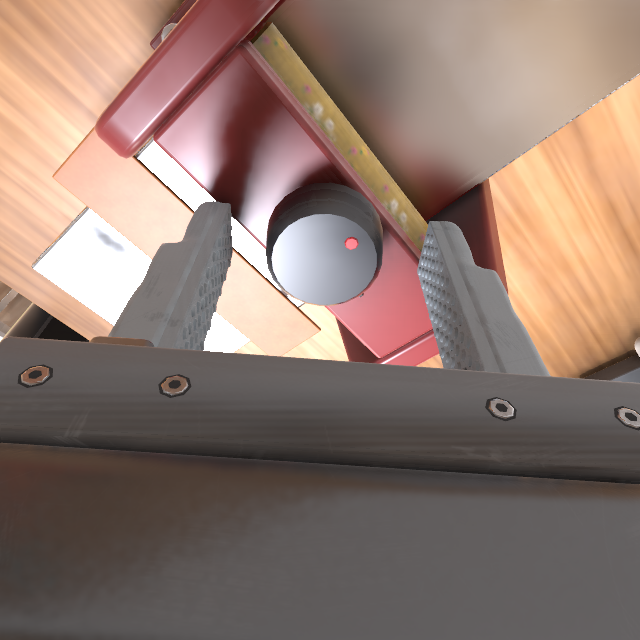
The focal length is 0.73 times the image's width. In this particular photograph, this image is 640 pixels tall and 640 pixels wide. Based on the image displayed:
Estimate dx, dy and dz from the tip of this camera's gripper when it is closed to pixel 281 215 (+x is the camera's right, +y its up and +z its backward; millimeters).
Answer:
(-15, 5, 14)

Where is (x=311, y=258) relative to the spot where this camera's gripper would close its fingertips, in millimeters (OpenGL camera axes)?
(-5, -8, 11)

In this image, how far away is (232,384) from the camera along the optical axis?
0.239 feet

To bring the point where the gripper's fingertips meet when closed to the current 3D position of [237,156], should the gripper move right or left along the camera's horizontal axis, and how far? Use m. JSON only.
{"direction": "left", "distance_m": 0.028}

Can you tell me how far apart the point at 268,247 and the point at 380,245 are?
3.5 centimetres

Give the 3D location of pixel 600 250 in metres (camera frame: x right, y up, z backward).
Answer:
(0.219, 0.054, -0.369)

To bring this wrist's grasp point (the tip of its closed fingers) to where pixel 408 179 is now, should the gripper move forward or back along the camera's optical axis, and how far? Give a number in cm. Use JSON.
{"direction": "forward", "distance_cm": 7.2}

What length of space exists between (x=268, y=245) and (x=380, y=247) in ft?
0.116

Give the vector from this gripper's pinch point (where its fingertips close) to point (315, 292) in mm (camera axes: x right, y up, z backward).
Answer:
(-4, -19, 3)

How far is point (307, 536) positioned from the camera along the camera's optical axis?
54mm

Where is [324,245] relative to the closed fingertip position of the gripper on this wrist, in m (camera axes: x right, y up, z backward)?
(-0.001, -0.005, 0.014)

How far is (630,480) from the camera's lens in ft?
0.220

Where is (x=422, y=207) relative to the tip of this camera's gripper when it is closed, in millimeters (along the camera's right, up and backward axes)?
(50, 30, -81)

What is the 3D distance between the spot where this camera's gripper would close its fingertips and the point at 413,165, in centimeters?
9.3

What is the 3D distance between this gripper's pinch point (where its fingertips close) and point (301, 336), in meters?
0.139

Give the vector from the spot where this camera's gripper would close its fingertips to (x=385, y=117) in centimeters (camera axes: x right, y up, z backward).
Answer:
(2.7, 6.4, -5.4)

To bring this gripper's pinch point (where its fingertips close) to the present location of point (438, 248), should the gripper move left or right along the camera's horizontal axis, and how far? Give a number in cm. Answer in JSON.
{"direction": "right", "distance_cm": 3.3}

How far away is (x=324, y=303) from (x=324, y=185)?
0.127 ft

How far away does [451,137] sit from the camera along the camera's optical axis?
22.0 cm

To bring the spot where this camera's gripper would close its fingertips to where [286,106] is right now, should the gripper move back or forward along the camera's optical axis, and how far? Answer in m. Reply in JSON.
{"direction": "back", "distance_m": 0.023}
